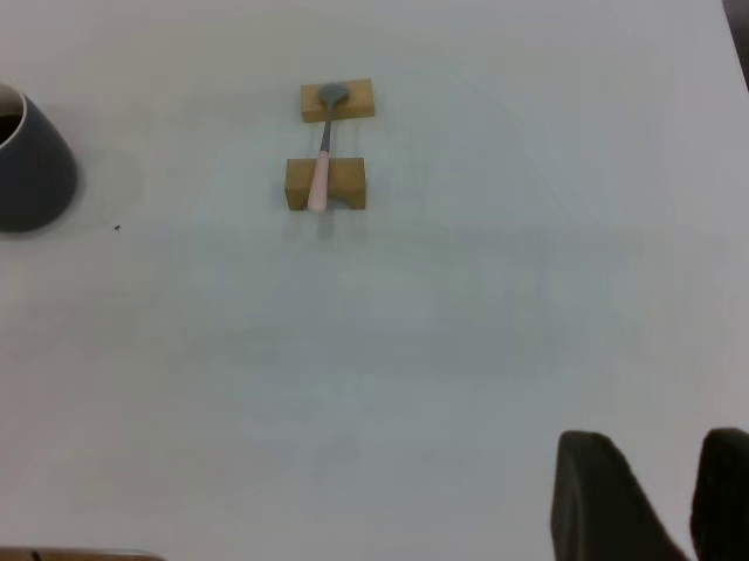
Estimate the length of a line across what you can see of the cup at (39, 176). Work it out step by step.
Actual size ≈ 8.8 cm
Edges: (39, 109), (39, 228)
Apparent size = 228 − 109 = 119 px
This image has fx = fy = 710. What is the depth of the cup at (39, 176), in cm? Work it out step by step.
Depth = focal length × actual size / apparent size = 710 × 8.8 / 119 = 52.5 cm
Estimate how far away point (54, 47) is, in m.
0.628
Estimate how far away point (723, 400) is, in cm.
47.2
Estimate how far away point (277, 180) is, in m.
0.560
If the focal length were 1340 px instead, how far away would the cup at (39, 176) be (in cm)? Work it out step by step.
Depth = focal length × actual size / apparent size = 1340 × 8.8 / 119 = 99.1 cm
